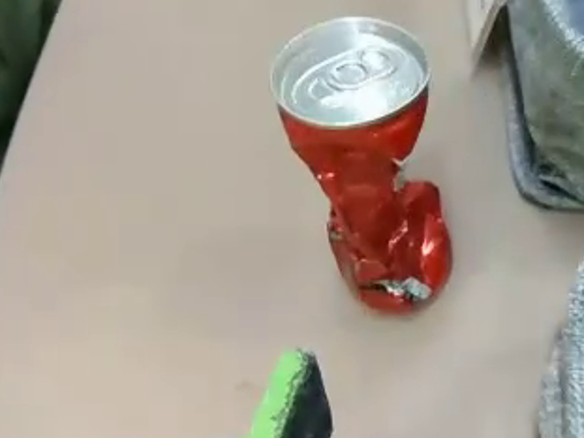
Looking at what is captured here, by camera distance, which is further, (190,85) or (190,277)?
(190,85)

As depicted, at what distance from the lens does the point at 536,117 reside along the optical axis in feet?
0.873

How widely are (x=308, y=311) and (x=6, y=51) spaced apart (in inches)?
12.82

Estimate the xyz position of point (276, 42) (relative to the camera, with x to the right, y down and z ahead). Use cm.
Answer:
(-1.0, -10.2, 38.7)

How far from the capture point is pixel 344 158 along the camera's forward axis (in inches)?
8.33

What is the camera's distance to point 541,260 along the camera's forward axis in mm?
287

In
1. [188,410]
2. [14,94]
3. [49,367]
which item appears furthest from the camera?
[14,94]

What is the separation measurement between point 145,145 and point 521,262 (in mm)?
218

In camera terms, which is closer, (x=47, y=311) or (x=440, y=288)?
(x=440, y=288)

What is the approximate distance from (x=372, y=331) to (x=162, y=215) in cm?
13.3

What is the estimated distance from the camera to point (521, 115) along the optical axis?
1.026 ft

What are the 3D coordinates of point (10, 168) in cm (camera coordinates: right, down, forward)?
(-18.4, -3.0, 41.7)

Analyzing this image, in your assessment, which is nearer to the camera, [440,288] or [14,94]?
[440,288]

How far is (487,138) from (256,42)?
152 mm

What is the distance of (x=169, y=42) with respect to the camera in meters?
0.415

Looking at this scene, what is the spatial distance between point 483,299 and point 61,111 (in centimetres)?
28.9

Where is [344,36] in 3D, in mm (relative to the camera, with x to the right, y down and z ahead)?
(17, -62, 224)

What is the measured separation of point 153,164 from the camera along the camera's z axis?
37.7cm

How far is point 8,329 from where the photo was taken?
363 mm

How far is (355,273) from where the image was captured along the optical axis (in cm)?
27.5

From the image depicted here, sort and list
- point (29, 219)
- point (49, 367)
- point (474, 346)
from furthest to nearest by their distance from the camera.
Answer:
point (29, 219) → point (49, 367) → point (474, 346)

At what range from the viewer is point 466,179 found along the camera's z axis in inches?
12.40
